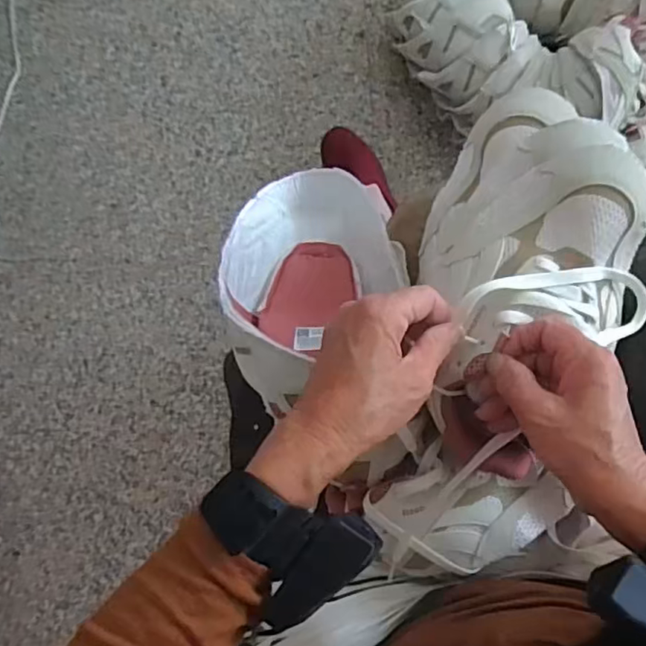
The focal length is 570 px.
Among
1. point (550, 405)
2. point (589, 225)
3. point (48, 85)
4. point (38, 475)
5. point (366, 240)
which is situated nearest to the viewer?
point (550, 405)

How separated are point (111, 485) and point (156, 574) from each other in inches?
26.77

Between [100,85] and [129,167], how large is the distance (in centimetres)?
16.4

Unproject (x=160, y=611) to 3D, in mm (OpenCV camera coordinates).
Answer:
(-78, 143, 279)

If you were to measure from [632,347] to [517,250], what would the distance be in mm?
120

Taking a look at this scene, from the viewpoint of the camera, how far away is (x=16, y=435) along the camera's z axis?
958 millimetres

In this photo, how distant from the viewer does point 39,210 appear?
1.047 m

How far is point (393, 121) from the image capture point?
97.9 centimetres

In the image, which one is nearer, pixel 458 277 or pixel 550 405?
pixel 550 405

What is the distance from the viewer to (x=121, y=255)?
3.288ft

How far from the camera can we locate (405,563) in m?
0.427

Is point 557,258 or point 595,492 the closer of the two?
point 595,492

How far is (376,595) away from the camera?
44.1 cm

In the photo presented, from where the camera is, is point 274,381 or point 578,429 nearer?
point 578,429

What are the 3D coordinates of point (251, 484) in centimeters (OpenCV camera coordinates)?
(-3.5, 8.5, 29.4)

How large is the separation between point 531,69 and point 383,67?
0.284m

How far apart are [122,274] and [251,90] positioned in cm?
37.5

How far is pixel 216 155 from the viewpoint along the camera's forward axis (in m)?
1.021

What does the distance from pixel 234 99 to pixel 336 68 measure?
7.02 inches

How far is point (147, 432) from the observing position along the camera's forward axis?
92.3 centimetres

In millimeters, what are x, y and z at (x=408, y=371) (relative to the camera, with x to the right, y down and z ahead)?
(50, 29, 323)

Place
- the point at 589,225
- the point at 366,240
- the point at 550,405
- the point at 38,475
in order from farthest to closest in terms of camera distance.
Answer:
the point at 38,475
the point at 366,240
the point at 589,225
the point at 550,405

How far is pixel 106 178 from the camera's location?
103.4 cm
